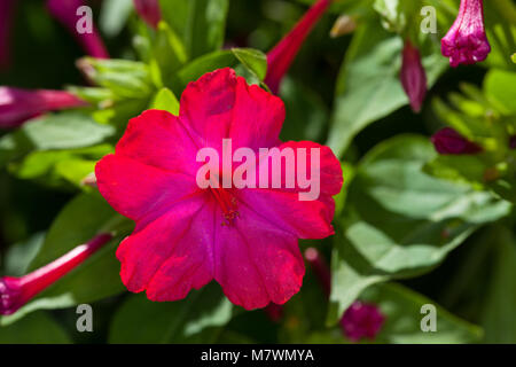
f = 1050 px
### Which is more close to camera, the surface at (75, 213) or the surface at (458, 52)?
The closer one is the surface at (458, 52).

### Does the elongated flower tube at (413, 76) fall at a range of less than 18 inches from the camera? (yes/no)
yes

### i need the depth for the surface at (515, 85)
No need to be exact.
Maybe 8 inches.

